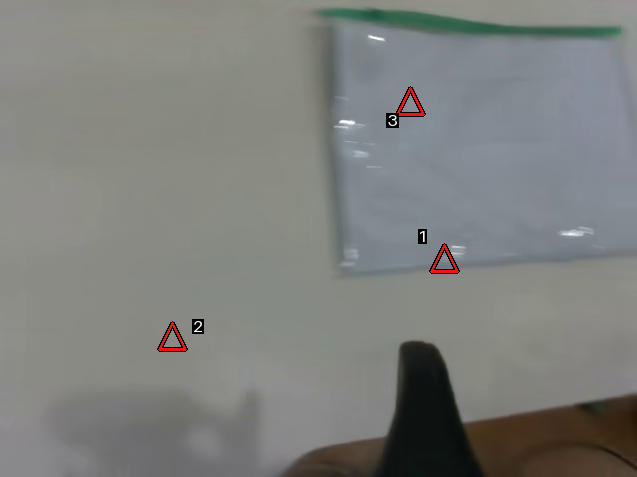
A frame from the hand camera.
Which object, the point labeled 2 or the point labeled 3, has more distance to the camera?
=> point labeled 3
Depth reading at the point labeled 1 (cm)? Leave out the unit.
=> 52.4
